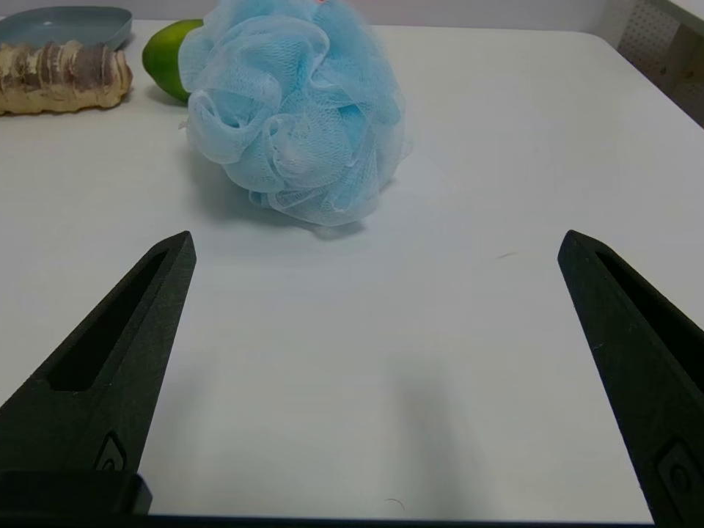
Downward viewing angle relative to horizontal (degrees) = 44
